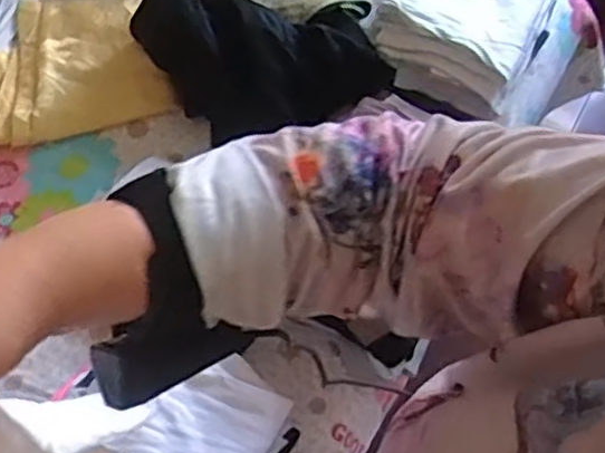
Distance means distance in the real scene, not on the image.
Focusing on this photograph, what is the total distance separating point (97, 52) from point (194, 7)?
0.608 feet

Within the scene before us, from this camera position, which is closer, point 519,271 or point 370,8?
point 519,271

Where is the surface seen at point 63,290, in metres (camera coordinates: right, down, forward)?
(-0.094, 0.025, 0.305)

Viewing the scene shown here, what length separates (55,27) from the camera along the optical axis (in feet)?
3.704

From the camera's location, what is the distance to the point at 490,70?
1042mm

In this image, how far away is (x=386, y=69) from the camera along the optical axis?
1.088 m

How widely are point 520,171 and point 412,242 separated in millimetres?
60

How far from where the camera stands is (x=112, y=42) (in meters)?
1.136

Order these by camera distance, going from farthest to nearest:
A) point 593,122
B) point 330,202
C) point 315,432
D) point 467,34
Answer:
point 593,122
point 467,34
point 315,432
point 330,202

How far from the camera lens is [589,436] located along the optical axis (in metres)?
0.261

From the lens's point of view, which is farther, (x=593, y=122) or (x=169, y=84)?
(x=593, y=122)

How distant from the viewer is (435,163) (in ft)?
1.178

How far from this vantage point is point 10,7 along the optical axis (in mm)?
1143

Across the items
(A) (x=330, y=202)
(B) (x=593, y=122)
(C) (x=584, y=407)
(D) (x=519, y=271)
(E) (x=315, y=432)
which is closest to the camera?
(C) (x=584, y=407)

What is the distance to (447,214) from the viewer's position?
0.333 meters

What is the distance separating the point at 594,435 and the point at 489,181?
4.56 inches

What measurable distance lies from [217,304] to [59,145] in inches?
32.25

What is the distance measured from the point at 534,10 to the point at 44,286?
3.524ft

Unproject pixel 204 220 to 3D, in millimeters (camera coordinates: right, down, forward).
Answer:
(-43, -3, 335)

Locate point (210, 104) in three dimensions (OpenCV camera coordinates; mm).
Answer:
(-131, -174, 1088)

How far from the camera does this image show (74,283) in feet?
1.008

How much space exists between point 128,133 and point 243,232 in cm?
80.8

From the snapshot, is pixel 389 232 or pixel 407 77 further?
pixel 407 77
